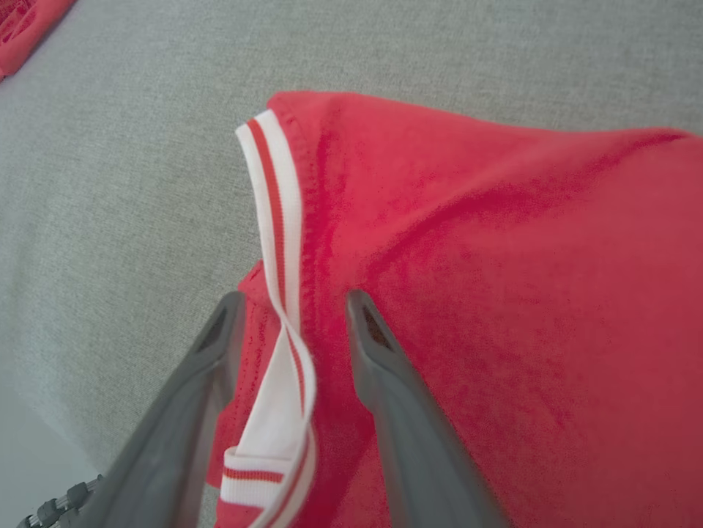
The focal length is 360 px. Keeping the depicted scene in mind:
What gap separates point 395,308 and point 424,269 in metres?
0.015

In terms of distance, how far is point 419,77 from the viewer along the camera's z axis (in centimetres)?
15.7

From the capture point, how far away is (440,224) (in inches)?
4.55

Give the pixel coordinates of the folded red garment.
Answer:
(498, 257)

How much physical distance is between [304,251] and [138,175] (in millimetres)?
136

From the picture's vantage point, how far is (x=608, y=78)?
0.136 meters

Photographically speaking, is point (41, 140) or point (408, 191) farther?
point (41, 140)

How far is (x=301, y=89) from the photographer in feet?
0.569

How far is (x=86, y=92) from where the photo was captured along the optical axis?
232mm

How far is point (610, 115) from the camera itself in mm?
131

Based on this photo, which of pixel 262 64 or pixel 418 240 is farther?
pixel 262 64

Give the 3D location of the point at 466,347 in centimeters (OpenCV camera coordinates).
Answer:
(3.5, 2.5, 11.2)

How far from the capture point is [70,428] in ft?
0.579

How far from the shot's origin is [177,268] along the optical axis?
16.8cm

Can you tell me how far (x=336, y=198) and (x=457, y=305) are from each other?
0.051 m

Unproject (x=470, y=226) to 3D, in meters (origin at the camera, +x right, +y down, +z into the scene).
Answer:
(0.036, -0.011, 0.114)

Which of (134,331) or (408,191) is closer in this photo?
(408,191)

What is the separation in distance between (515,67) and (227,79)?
0.136 meters
